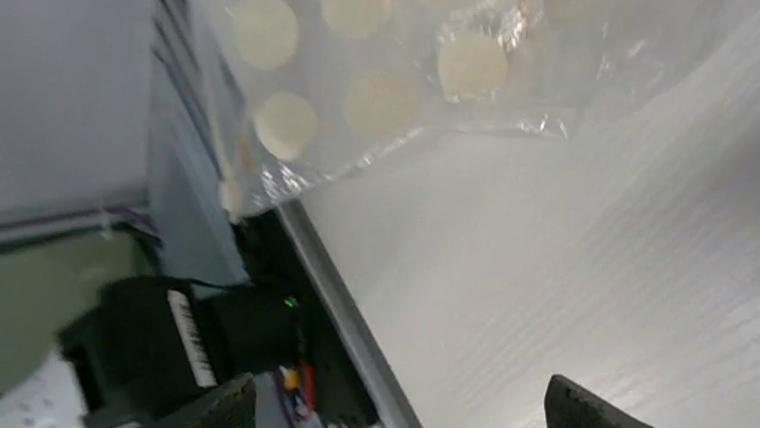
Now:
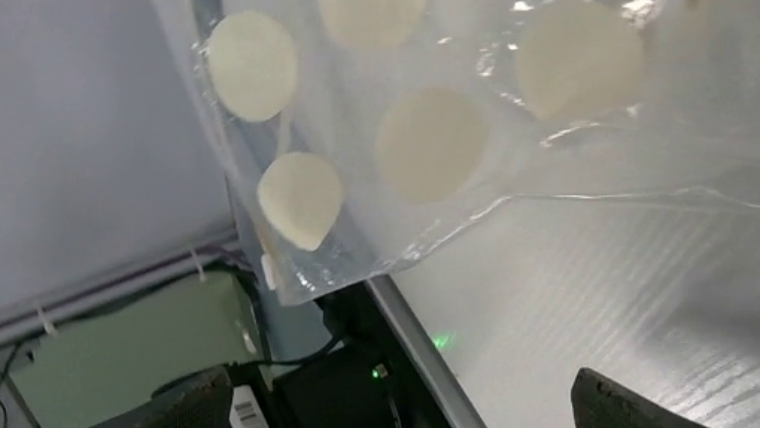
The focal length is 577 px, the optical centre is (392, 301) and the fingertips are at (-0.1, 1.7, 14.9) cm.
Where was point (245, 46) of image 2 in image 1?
[263, 17]
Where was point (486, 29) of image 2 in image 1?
[422, 36]
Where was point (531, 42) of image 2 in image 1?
[447, 49]
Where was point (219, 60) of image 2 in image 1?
[242, 23]
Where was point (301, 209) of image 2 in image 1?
[286, 131]
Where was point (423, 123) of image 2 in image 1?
[378, 92]
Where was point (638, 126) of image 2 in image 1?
[501, 101]
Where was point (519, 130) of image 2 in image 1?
[435, 102]
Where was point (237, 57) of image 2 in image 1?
[256, 23]
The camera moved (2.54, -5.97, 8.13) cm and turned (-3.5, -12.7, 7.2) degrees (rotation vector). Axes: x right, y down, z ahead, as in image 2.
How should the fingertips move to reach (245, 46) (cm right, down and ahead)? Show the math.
Match in image 1: (263, 17)
Lens distortion: small
Without the rotation = (263, 17) rotated by (3.5, 12.7, -7.2) degrees = (354, -8)
Shift in x = 354 - 245 = 109 px
Pixels from centre = 354 - 392 = -38 px
Depth = (focal length · move right - pixels from centre · move ahead) / shift = (577 · 2.54 - (-38) · 8.13) / 109 = (1465.58 - (-308.94)) / 109 = 1774.52 / 109 = 16.3 cm
Right of the camera = (x - centre x) · depth / focal length = (245 - 392) · 16.3 / 577 = -4.2 cm
Down from the camera = (y - centre y) · depth / focal length = (46 - 301) · 16.3 / 577 = -7.2 cm
Offset = (right, down, depth) - fingertips = (-4.2, -7.2, 16.3) - (-0.1, 1.7, 14.9) = (-4.1, -8.9, 1.4) cm
Would the fingertips close on that exact spot? no
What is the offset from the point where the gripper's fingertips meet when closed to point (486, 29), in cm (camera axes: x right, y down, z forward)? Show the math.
Match in image 1: (422, 36)
Lens distortion: small
Without the rotation = (422, 36) rotated by (3.5, 12.7, -7.2) degrees = (518, -27)
Shift in y = -27 - 29 = -56 px
Pixels from centre = -27 - 301 = -328 px
Depth = (focal length · move down - pixels from centre · move ahead) / shift = (577 · (-5.97) - (-328) · 8.13) / (-56) = (-3444.69 - (-2666.64)) / (-56) = -778.05 / (-56) = 13.9 cm
Right of the camera = (x - centre x) · depth / focal length = (486 - 392) · 13.9 / 577 = 2.3 cm
Down from the camera = (y - centre y) · depth / focal length = (29 - 301) · 13.9 / 577 = -6.6 cm
Offset = (right, down, depth) - fingertips = (2.3, -6.6, 13.9) - (-0.1, 1.7, 14.9) = (2.4, -8.3, -1.0) cm
Would the fingertips close on that exact spot? no
